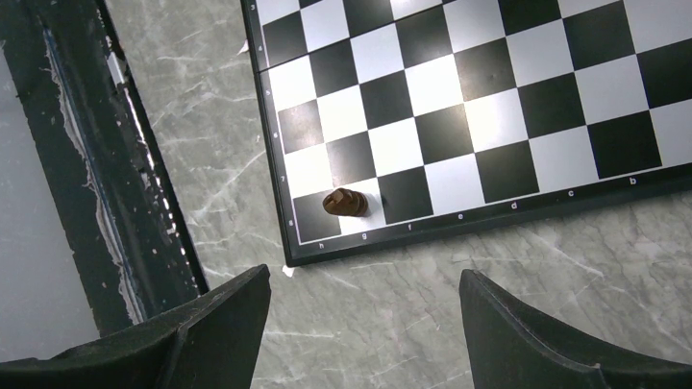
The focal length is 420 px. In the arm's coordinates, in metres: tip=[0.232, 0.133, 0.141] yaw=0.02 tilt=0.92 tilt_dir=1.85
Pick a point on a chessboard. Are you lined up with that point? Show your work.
Chessboard: at (494, 110)
Spot straight below the gripper: (434, 257)
Gap right in the image ~ 0.040 m
Gap up in the image ~ 0.089 m
Image right, in the arm's axes = (cos(yaw), sin(yaw)) = (cos(0.02), sin(0.02)) = (1.000, 0.020)
Image up, in the arm's axes = (-sin(yaw), cos(yaw)) = (-0.020, 1.000)
Move = gap right * image right + gap up * image up = 0.040 * (1.000, 0.020) + 0.089 * (-0.020, 1.000) = (0.038, 0.090) m
Target = tip + move = (0.232, 0.133) + (0.038, 0.090) = (0.270, 0.223) m
Distance to move = sqrt(0.038**2 + 0.090**2) = 0.098 m
Lined up (within 0.02 m)? 0.098 >= 0.02, so no
